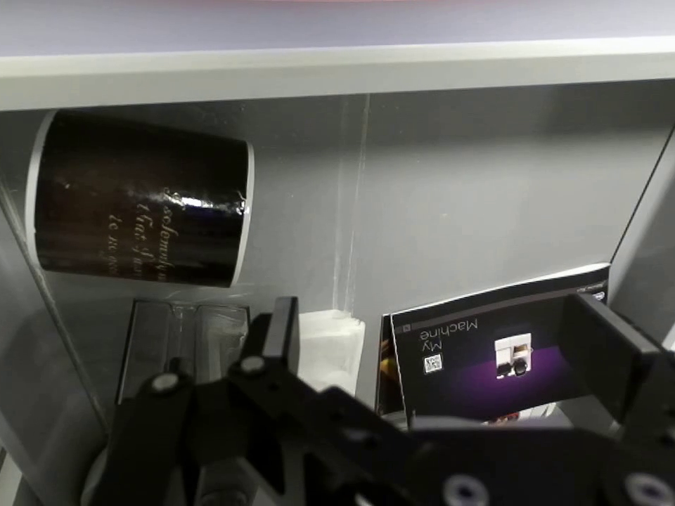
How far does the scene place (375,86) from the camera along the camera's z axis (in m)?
0.164

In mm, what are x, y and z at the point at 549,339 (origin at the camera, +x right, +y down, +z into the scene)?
(204, 83, 467)

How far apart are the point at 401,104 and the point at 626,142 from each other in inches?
7.44

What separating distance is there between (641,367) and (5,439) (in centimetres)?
37.3

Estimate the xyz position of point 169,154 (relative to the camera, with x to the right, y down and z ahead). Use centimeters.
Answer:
(-8.4, -4.9, 23.9)

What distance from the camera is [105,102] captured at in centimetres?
14.9

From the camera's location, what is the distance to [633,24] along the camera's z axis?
19.8 cm

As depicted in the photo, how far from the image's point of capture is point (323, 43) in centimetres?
16.0

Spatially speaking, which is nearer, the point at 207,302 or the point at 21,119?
the point at 21,119

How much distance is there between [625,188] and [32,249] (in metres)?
0.423

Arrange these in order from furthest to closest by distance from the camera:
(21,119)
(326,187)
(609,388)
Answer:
(326,187)
(21,119)
(609,388)

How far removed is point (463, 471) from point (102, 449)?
47.3 cm

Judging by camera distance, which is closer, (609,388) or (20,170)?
(609,388)

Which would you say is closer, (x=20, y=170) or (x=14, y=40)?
(x=14, y=40)

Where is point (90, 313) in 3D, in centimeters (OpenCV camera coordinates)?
(-18.7, 4.6, 36.1)

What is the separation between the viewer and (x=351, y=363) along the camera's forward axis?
0.428 meters

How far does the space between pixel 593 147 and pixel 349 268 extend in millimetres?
209

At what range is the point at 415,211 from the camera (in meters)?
0.369

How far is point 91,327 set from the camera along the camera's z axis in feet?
1.213

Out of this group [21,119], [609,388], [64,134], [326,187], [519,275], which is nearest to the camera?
[609,388]

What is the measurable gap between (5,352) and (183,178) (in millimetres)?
193

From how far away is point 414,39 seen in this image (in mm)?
168

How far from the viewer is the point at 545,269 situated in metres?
0.437
